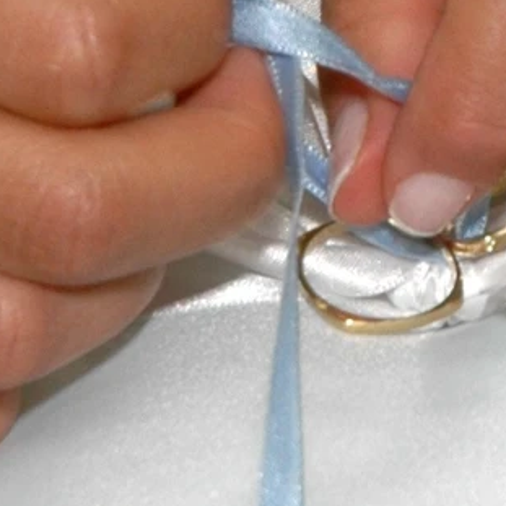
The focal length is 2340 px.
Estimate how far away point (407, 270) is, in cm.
29.5
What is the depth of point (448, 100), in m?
0.270
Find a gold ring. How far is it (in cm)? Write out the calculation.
Position in the image: (373, 321)
Edge pixels: (300, 274), (456, 311)
Apparent size = √((456 - 300)² + (311 - 274)²) = 160 px
Physical size ≈ 2.0 cm
Distance = focal length × physical size / apparent size = 2340 × 2.0 / 160 = 29.2 cm
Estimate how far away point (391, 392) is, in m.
0.274
